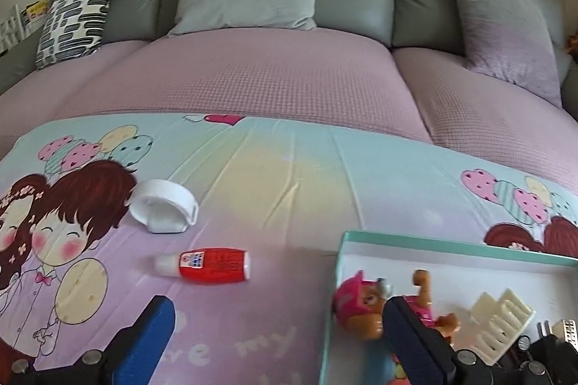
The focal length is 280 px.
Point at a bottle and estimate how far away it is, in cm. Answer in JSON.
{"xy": [213, 264], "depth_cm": 20.0}
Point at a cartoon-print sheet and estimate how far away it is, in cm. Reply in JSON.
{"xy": [45, 268], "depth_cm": 21.2}
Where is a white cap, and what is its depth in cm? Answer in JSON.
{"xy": [164, 264], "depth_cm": 20.5}
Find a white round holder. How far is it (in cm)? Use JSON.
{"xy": [172, 204], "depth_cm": 21.4}
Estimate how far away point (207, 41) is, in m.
0.55
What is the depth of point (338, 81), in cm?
42.0
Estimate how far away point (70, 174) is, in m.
0.28
